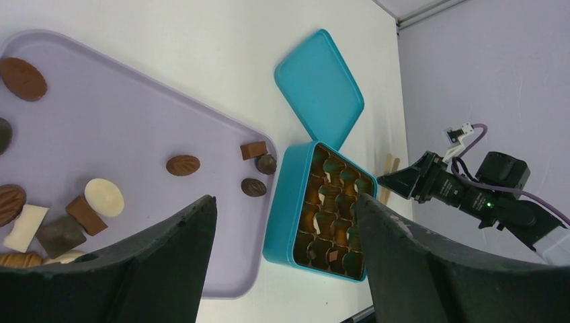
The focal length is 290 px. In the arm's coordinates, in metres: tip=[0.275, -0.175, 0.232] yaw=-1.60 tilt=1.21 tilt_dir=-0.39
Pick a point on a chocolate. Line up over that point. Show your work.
Chocolate: at (60, 235)
Going straight down, the gripper lands at: (144, 209)
Gap right in the picture ~ -0.070 m
Gap up in the picture ~ -0.023 m
Picture right, in the arm's axes = (cos(yaw), sin(yaw)) = (cos(-1.60), sin(-1.60)) = (-0.029, -1.000)
Picture up, in the arm's axes = (-sin(yaw), cos(yaw)) = (1.000, -0.029)
Move = gap right * picture right + gap up * picture up = -0.070 * (-0.029, -1.000) + (-0.023) * (1.000, -0.029) = (-0.021, 0.071) m
Goal = tip + move = (0.275, -0.175) + (-0.021, 0.071) = (0.254, -0.104) m
Length of the move = sqrt((-0.021)**2 + 0.071**2) = 0.074 m
Lined up before moving (within 0.02 m)? 0.074 >= 0.02, so no
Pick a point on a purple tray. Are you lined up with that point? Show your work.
Purple tray: at (111, 122)
Going straight down, the gripper lands at: (144, 209)
Gap right in the picture ~ -0.040 m
Gap up in the picture ~ 0.087 m
Picture right, in the arm's axes = (cos(yaw), sin(yaw)) = (cos(-1.60), sin(-1.60)) = (-0.029, -1.000)
Picture up, in the arm's axes = (-sin(yaw), cos(yaw)) = (1.000, -0.029)
Move = gap right * picture right + gap up * picture up = -0.040 * (-0.029, -1.000) + 0.087 * (1.000, -0.029) = (0.088, 0.037) m
Goal = tip + move = (0.275, -0.175) + (0.088, 0.037) = (0.363, -0.138) m
Length of the move = sqrt(0.088**2 + 0.037**2) = 0.095 m
Lined up (within 0.02 m)? 0.095 >= 0.02, so no
